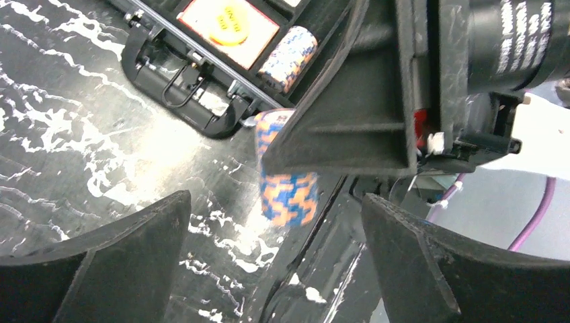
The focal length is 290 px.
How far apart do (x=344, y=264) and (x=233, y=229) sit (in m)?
0.15

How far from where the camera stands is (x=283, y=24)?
0.34m

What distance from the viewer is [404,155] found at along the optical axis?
0.13 m

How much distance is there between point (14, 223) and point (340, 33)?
415mm

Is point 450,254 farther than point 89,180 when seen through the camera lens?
No

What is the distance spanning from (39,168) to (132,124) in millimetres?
97

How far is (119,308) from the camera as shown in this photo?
8.5 centimetres

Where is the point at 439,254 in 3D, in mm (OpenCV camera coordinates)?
(43, 24, 78)

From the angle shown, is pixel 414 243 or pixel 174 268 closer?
pixel 414 243

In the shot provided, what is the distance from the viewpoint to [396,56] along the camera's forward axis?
12.0cm

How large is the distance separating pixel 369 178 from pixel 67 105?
0.35 m

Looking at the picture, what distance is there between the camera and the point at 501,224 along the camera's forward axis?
0.43 meters

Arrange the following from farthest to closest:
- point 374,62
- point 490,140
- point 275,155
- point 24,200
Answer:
point 24,200 → point 490,140 → point 275,155 → point 374,62

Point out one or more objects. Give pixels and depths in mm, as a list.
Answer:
- orange card box (228, 23): 304 mm

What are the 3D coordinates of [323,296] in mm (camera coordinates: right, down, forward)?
(54, 161, 354)

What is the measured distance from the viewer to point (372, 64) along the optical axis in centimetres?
13.1

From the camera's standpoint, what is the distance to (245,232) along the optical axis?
13.17 inches

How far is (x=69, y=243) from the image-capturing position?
8.2 cm
